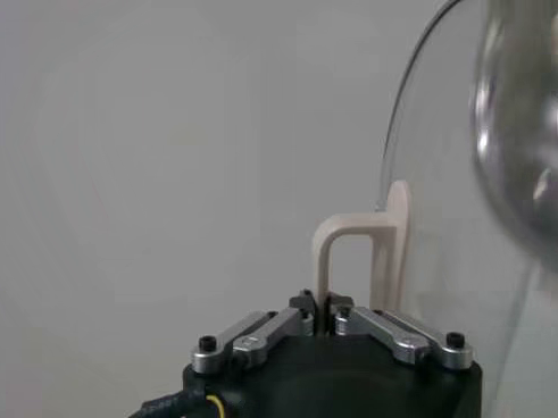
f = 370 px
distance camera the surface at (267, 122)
around 19.7 inches
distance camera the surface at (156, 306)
around 22.8 inches
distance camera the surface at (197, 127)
around 20.2 inches
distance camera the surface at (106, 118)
around 20.9 inches
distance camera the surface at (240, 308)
around 22.2 inches
